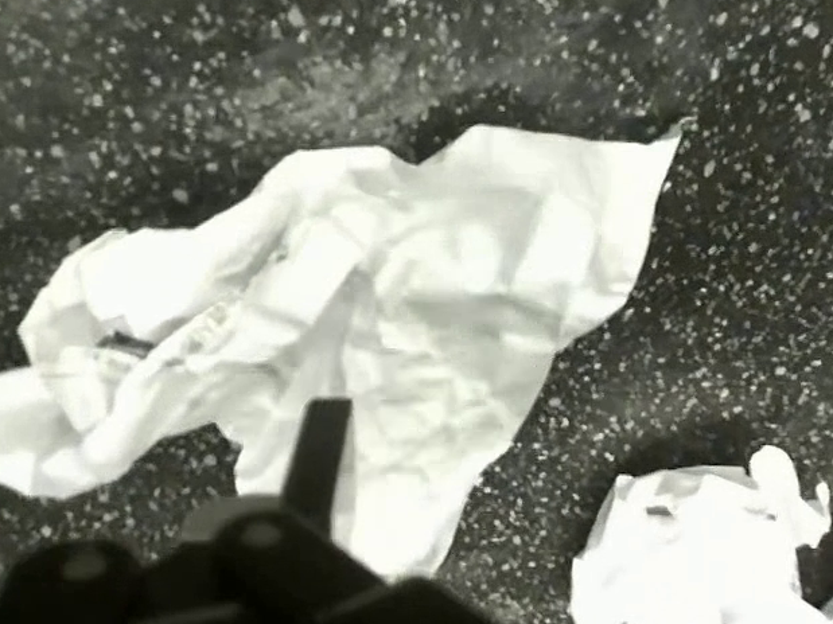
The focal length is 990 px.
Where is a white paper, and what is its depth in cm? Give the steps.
Location: (689, 565)
Endpoints: (575, 560), (796, 549)
Span in the image = √((796 − 575)² + (560 − 549)²) = 221 px
Physical span ≈ 6.4 cm
Distance = focal length × physical span ÷ span in the image = 990 × 6.4 ÷ 221 = 28.7 cm
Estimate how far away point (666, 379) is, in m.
0.283
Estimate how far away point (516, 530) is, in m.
0.304
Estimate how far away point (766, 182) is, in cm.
25.5
